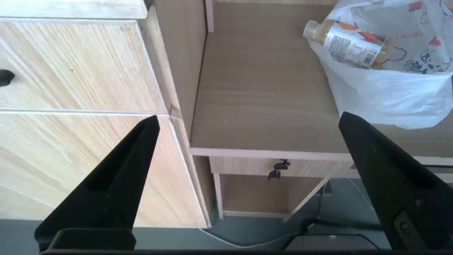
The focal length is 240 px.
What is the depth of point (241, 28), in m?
0.574
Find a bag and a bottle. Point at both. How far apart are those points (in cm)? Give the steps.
Bag: at (400, 95), depth ≈ 34.4 cm
Bottle: at (359, 47), depth ≈ 46.6 cm
Difference in the image plane ≈ 11.7 cm
Depth difference = 46.6 − 34.4 = 12.2 cm
Total distance = √(difference in the image plane² + depth difference²) = √(11.7² + 12.2²) = 16.9 cm
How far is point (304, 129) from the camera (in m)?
0.414
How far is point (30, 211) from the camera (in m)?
0.762
